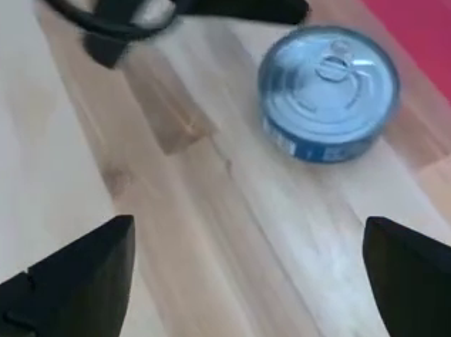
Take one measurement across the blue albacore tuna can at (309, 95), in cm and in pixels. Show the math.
Actual size ≈ 7.7 cm
Edge pixels: (261, 95), (397, 95)
Size in the image = 397 - 261 = 136 px
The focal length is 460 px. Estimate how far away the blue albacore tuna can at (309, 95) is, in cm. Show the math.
Depth = focal length * actual size / size in the image = 460 * 7.7 / 136 = 26.0 cm
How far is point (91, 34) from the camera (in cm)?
20.5
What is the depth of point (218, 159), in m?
0.30
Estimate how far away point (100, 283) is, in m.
0.08
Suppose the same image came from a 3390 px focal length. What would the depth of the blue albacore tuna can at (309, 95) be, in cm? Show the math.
Depth = focal length * actual size / size in the image = 3390 * 7.7 / 136 = 191.9 cm
